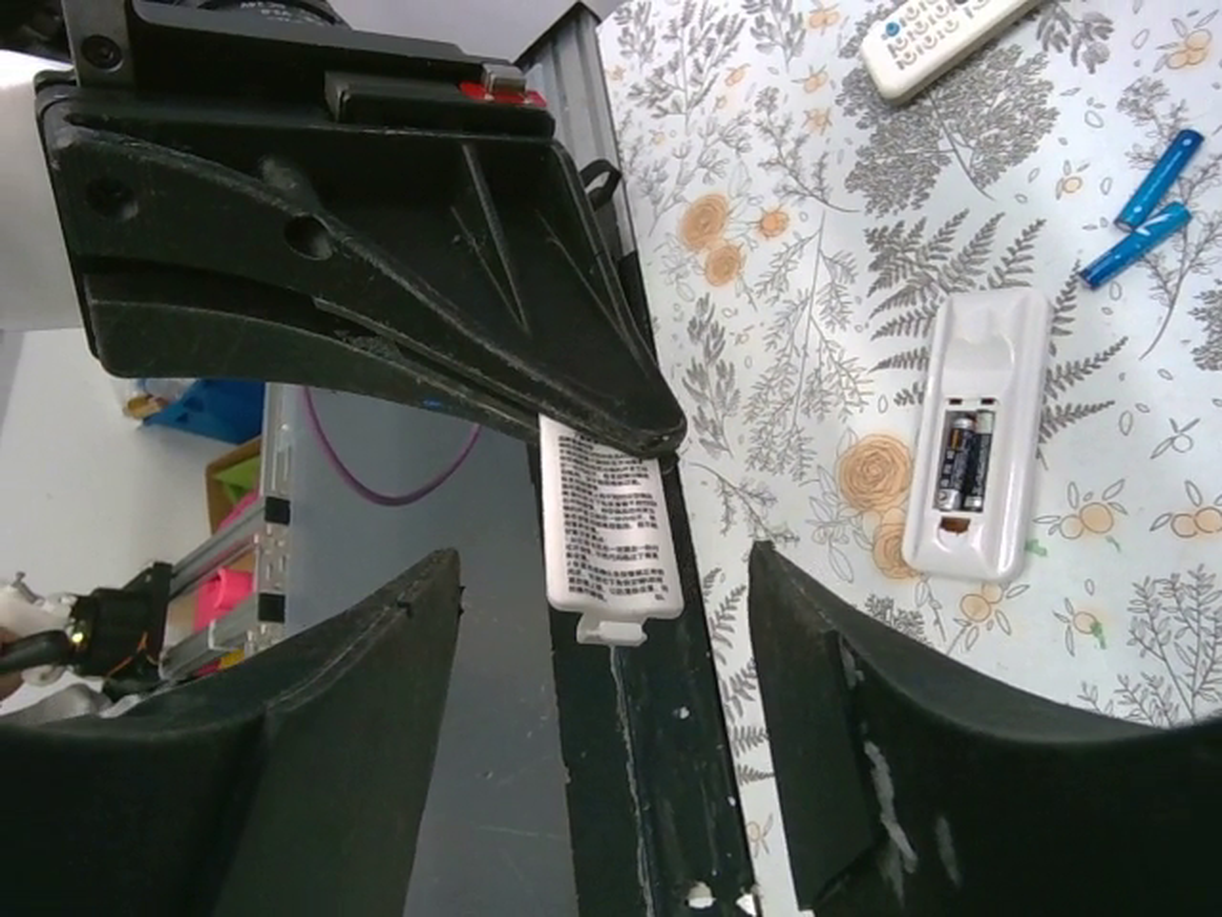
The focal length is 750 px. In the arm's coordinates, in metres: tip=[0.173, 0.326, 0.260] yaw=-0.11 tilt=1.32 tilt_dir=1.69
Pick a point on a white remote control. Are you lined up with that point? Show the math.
White remote control: at (927, 37)
Spot straight below the gripper: (983, 663)
Error right in the picture ≈ 0.032 m, after correcting for the viewing angle (in raw pixels, the point is left of the landing spot)
Error up in the picture ≈ 0.312 m
Picture right, in the arm's axes = (cos(yaw), sin(yaw)) = (cos(-0.11), sin(-0.11)) = (0.994, -0.110)
Picture up, in the arm's axes = (-sin(yaw), cos(yaw)) = (0.110, 0.994)
Move = error right × picture right + error up × picture up = 0.032 × (0.994, -0.110) + 0.312 × (0.110, 0.994) = (0.066, 0.307) m
New position = tip + move = (0.173, 0.326) + (0.066, 0.307) = (0.239, 0.633) m
Length of the move = √(0.066² + 0.307²) = 0.314 m
Lined up (within 0.02 m)? 0.314 ≥ 0.02, so no
